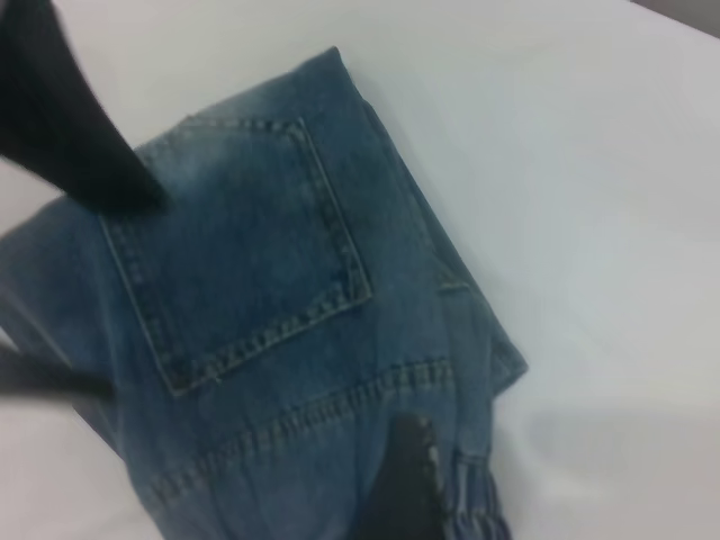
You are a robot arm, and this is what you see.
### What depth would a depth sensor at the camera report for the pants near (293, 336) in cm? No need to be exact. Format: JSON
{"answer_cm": 35}

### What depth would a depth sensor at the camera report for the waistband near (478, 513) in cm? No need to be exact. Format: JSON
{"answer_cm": 31}

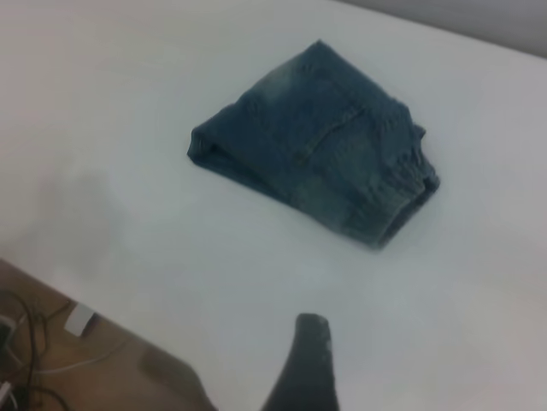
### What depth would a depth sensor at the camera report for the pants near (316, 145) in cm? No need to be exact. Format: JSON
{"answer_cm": 65}

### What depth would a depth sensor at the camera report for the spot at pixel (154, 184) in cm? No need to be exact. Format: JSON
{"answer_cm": 69}

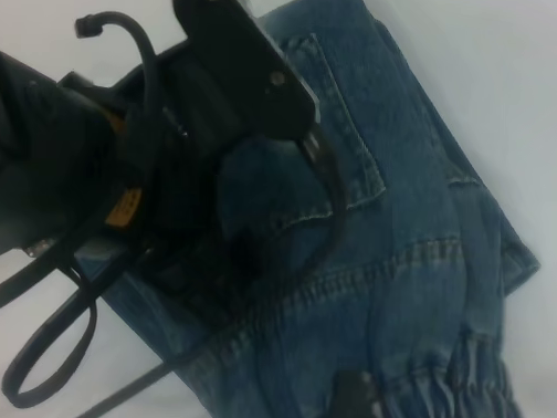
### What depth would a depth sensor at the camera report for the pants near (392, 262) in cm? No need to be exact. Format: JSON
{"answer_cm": 34}

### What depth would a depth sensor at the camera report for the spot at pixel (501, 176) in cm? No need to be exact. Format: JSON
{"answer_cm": 39}

